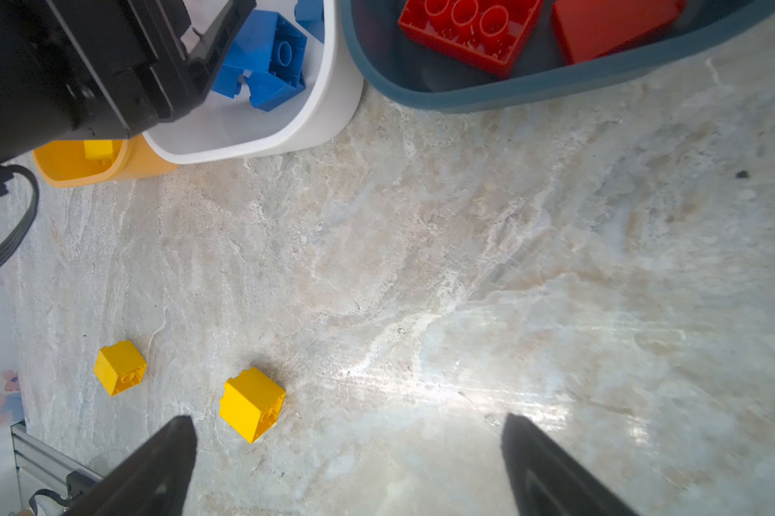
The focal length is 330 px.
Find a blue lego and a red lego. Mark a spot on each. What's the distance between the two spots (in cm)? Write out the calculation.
Blue lego: at (268, 47), depth: about 19.1 cm
Red lego: at (468, 15), depth: about 17.2 cm
Gap in the image plane: about 11.0 cm
Depth gap = 19.1 - 17.2 = 1.9 cm
Distance = sqrt(gap in the image plane^2 + depth gap^2) = sqrt(11.0^2 + 1.9^2) = 11.2 cm
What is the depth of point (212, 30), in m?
0.153
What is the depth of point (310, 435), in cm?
27.1
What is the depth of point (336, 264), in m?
0.244
